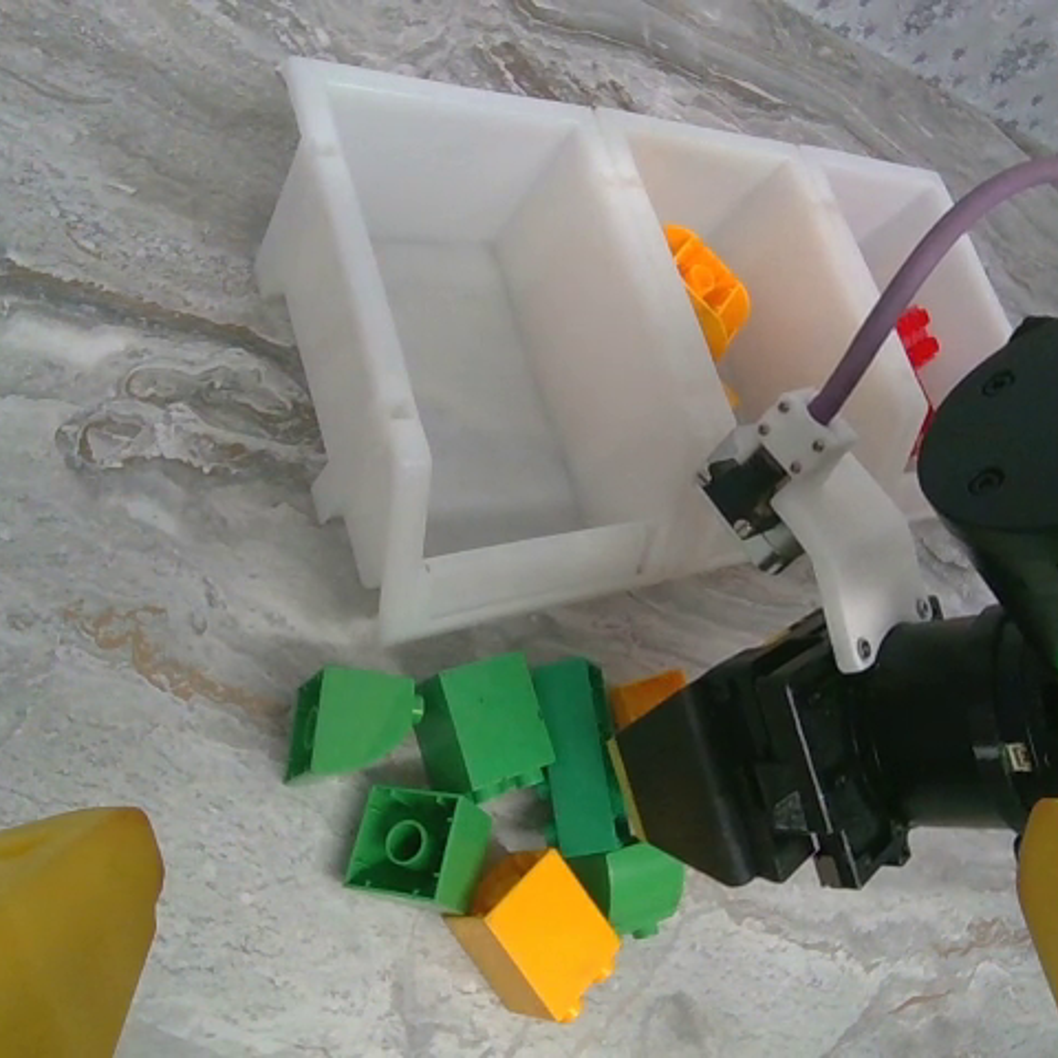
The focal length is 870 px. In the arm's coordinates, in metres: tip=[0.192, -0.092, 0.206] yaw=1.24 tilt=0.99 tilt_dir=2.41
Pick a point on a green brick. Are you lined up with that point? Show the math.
Green brick: at (353, 717)
Where the gripper would land if lowered straight down: (236, 901)
Gap right in the picture ≈ 0.020 m
Gap up in the picture ≈ 0.050 m
Picture right, in the arm's axes = (cos(yaw), sin(yaw)) = (cos(1.24), sin(1.24)) = (0.325, 0.946)
Picture up, in the arm's axes = (-sin(yaw), cos(yaw)) = (-0.946, 0.325)
Move = gap right * picture right + gap up * picture up = 0.020 * (0.325, 0.946) + 0.050 * (-0.946, 0.325) = (-0.041, 0.035) m
Target = tip + move = (0.192, -0.092) + (-0.041, 0.035) = (0.151, -0.057) m
Distance to move = sqrt((-0.041)^2 + 0.035^2) = 0.054 m
Lined up (within 0.02 m)? 0.054 >= 0.02, so no
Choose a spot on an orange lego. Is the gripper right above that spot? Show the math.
Orange lego: at (534, 935)
Where the gripper would land if lowered straight down: (236, 901)
Gap right in the picture ≈ 0.082 m
Gap up in the picture ≈ -0.009 m
Picture right, in the arm's axes = (cos(yaw), sin(yaw)) = (cos(1.24), sin(1.24)) = (0.325, 0.946)
Picture up, in the arm's axes = (-sin(yaw), cos(yaw)) = (-0.946, 0.325)
Move = gap right * picture right + gap up * picture up = 0.082 * (0.325, 0.946) + (-0.009) * (-0.946, 0.325) = (0.035, 0.075) m
Target = tip + move = (0.192, -0.092) + (0.035, 0.075) = (0.227, -0.017) m
Distance to move = sqrt(0.035^2 + 0.075^2) = 0.083 m
Lined up (within 0.02 m)? 0.083 >= 0.02, so no
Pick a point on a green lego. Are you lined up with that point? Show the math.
Green lego: at (422, 838)
Where the gripper would land if lowered straight down: (236, 901)
Gap right in the picture ≈ 0.049 m
Gap up in the picture ≈ 0.018 m
Picture right, in the arm's axes = (cos(yaw), sin(yaw)) = (cos(1.24), sin(1.24)) = (0.325, 0.946)
Picture up, in the arm's axes = (-sin(yaw), cos(yaw)) = (-0.946, 0.325)
Move = gap right * picture right + gap up * picture up = 0.049 * (0.325, 0.946) + 0.018 * (-0.946, 0.325) = (-0.001, 0.052) m
Target = tip + move = (0.192, -0.092) + (-0.001, 0.052) = (0.191, -0.040) m
Distance to move = sqrt((-0.001)^2 + 0.052^2) = 0.052 m
Lined up (within 0.02 m)? 0.052 >= 0.02, so no
